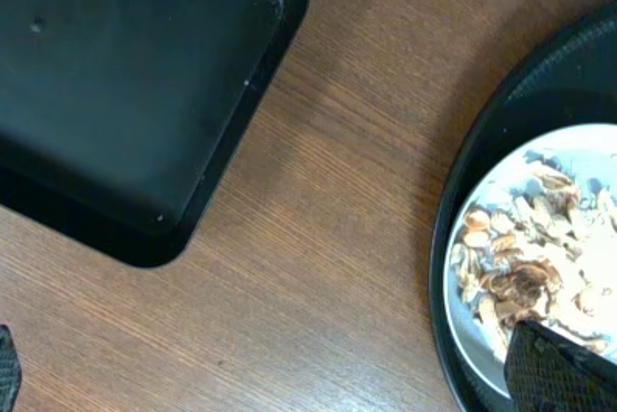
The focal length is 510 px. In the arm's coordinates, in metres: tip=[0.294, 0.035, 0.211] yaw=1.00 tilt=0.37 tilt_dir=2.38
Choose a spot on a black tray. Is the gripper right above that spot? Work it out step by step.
Black tray: at (36, 36)
Going straight down, the gripper lands at: (240, 194)
Error right in the picture: about -0.119 m
Error up in the picture: about 0.093 m
Picture right, in the arm's axes = (cos(yaw), sin(yaw)) = (cos(1.00), sin(1.00)) = (0.540, 0.841)
Picture up, in the arm's axes = (-sin(yaw), cos(yaw)) = (-0.841, 0.540)
Move = error right * picture right + error up * picture up = -0.119 * (0.540, 0.841) + 0.093 * (-0.841, 0.540) = (-0.142, -0.050) m
Goal = tip + move = (0.294, 0.035) + (-0.142, -0.050) = (0.152, -0.015) m
Length of the move = sqrt((-0.142)^2 + (-0.050)^2) = 0.151 m
Lined up (within 0.02 m)? 0.151 >= 0.02, so no
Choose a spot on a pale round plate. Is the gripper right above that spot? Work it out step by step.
Pale round plate: at (613, 156)
Going straight down, the gripper lands at: (240, 194)
Error right in the picture: about 0.240 m
Error up in the picture: about 0.027 m
Picture right, in the arm's axes = (cos(yaw), sin(yaw)) = (cos(1.00), sin(1.00)) = (0.540, 0.841)
Picture up, in the arm's axes = (-sin(yaw), cos(yaw)) = (-0.841, 0.540)
Move = error right * picture right + error up * picture up = 0.240 * (0.540, 0.841) + 0.027 * (-0.841, 0.540) = (0.107, 0.216) m
Goal = tip + move = (0.294, 0.035) + (0.107, 0.216) = (0.401, 0.251) m
Length of the move = sqrt(0.107^2 + 0.216^2) = 0.241 m
Lined up (within 0.02 m)? 0.241 >= 0.02, so no
